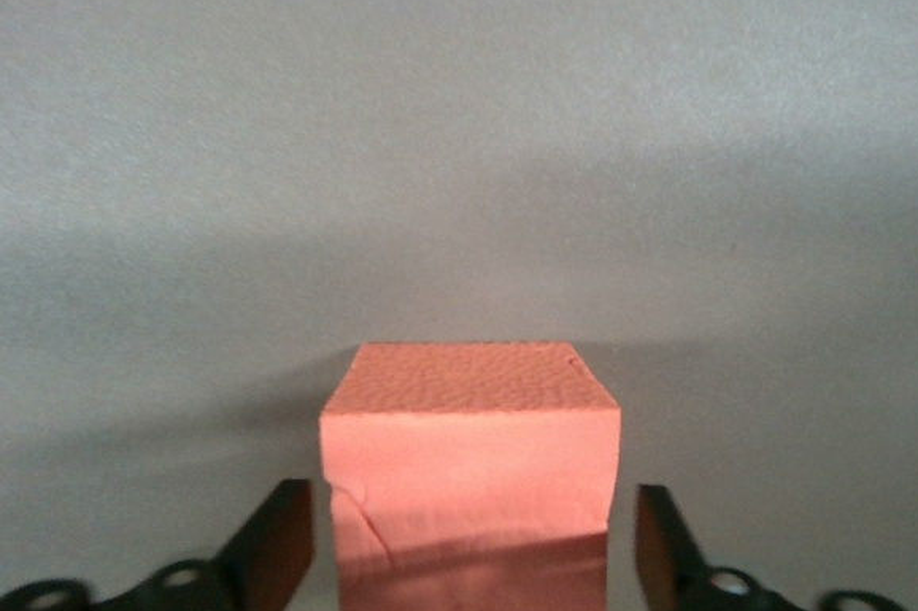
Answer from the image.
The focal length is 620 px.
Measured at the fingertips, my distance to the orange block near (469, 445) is 2 in.
